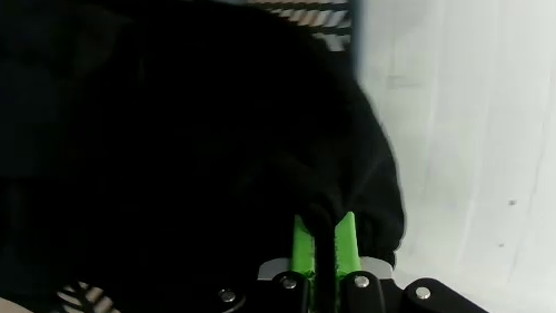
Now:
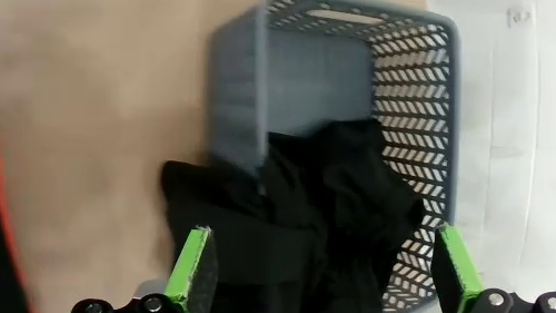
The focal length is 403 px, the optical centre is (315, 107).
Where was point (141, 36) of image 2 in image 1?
out of view
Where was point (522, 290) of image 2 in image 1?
[422, 231]
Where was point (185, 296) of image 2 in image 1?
on the gripper
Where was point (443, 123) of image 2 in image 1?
out of view
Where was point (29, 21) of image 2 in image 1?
out of view
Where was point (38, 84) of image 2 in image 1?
out of view
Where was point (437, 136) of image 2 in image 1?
out of view
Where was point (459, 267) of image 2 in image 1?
on the gripper
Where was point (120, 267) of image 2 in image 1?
out of view
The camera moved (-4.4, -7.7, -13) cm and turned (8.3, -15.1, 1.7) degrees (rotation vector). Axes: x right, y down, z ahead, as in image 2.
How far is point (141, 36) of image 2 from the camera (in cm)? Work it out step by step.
In image 1: out of view, so can't triangulate
Depth ~ 32.9 cm
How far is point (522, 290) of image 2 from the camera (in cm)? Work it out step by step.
In image 1: (422, 231)
Lens distortion: too large to triangulate
Depth ~ 132.0 cm
